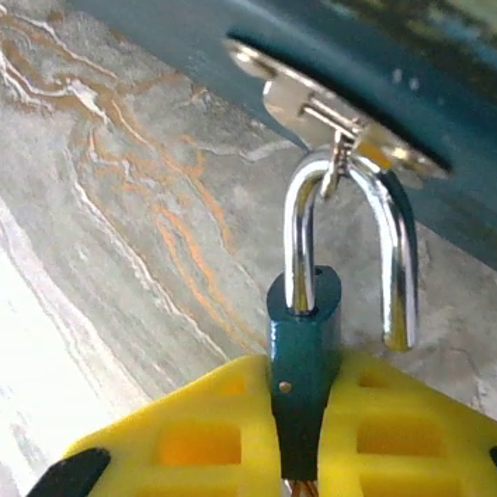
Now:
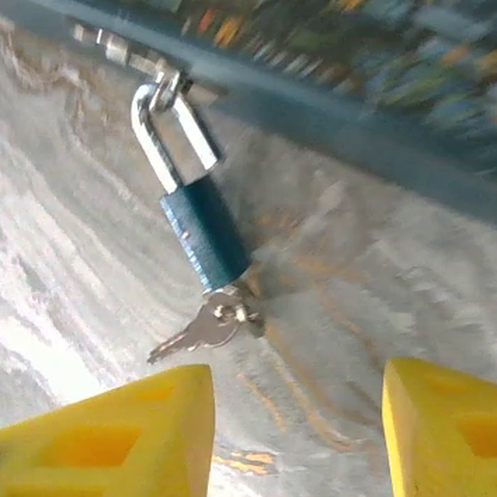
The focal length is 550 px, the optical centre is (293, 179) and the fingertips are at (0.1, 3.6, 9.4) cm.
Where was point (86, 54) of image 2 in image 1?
[122, 70]
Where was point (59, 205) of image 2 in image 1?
[46, 278]
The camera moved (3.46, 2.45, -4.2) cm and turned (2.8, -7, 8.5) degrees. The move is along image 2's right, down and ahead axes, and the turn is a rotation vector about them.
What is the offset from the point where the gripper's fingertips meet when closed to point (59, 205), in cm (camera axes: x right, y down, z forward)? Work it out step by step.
In image 1: (46, 278)
Lens distortion: small
Without the rotation = (46, 278) rotated by (-2.8, 7, -8.5) degrees = (139, 331)
Shift in y = 331 − 205 = 126 px
Pixels from centre = 331 − 179 = 152 px
Depth = (focal length × move down − pixels from centre × move ahead) ÷ shift = (550 × 2.45 − 152 × (-4.2)) ÷ 126 = (1347.5 − (-638.4)) ÷ 126 = 1985.9 ÷ 126 = 15.8 cm
Right of the camera = (x − centre x) × depth ÷ focal length = (59 − 293) × 15.8 ÷ 550 = -6.7 cm
Down from the camera = (y − centre y) × depth ÷ focal length = (205 − 179) × 15.8 ÷ 550 = 0.7 cm
Offset = (right, down, depth) − fingertips = (-6.7, 0.7, 15.8) − (0.1, 3.6, 9.4) = (-6.8, -2.9, 6.4) cm
Is that point where the fingertips would close? no
